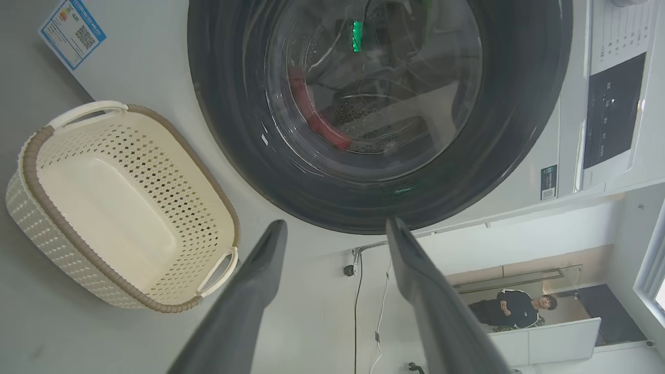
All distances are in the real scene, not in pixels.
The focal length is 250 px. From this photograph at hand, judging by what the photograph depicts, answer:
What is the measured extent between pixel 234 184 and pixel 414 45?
358 mm

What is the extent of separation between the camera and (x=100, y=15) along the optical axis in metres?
0.328

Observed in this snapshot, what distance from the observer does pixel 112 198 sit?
0.407 meters

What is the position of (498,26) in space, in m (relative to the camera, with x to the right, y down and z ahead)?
(0.189, -0.196, 0.279)

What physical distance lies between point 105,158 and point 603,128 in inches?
28.05

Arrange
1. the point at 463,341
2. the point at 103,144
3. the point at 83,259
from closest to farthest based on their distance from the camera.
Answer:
the point at 463,341
the point at 83,259
the point at 103,144

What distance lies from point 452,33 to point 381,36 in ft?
0.296

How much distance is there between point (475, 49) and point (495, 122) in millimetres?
96

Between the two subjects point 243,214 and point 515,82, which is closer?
point 515,82

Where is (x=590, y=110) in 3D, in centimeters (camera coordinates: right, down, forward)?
(31.0, -10.6, 29.1)

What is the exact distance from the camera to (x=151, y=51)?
34.8 centimetres

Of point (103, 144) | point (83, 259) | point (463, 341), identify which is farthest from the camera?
point (103, 144)

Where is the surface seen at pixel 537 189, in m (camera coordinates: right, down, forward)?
(0.296, -0.013, 0.358)

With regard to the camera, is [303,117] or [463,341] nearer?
[463,341]

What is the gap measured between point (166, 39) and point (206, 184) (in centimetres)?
21.9

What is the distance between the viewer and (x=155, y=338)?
434 millimetres

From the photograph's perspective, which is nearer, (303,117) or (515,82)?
(515,82)

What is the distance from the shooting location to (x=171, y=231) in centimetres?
46.5

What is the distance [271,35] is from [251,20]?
0.030 metres

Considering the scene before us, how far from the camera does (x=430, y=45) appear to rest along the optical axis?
33.2cm

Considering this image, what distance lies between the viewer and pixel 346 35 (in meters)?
0.344

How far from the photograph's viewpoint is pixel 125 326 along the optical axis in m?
0.392

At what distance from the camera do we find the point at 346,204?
0.430 metres
